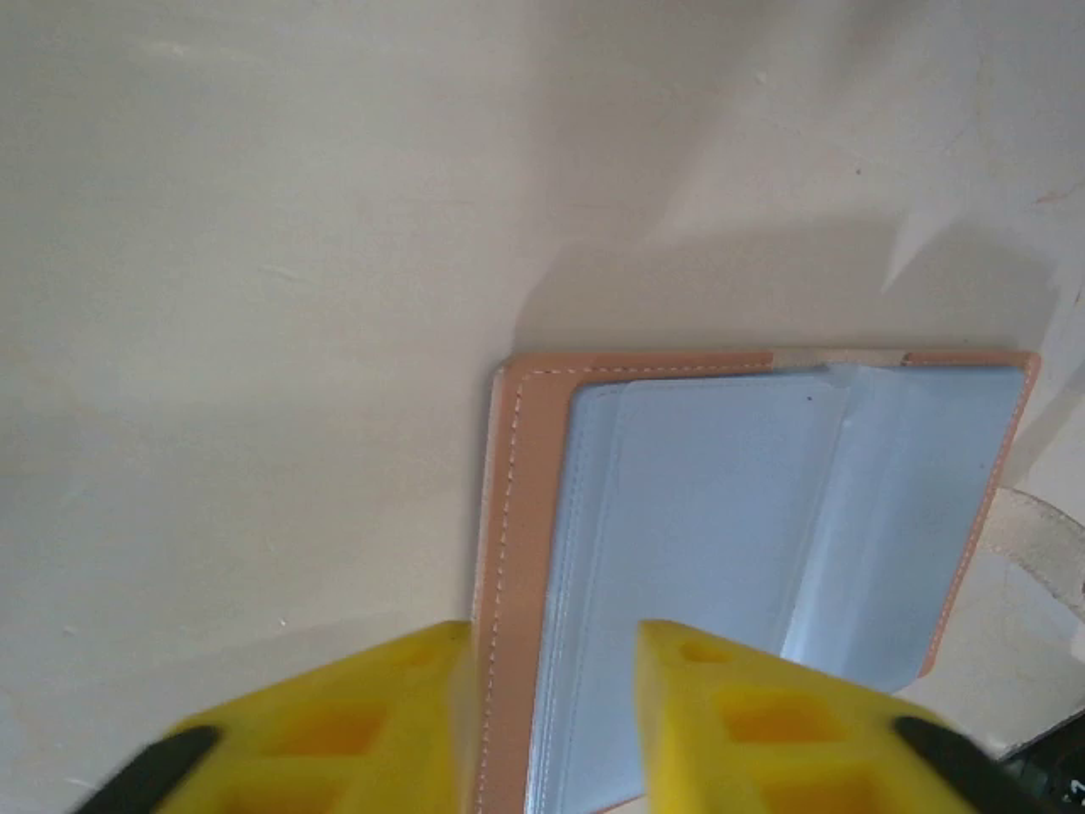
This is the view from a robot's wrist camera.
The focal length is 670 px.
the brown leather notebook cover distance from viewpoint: 10.7 centimeters
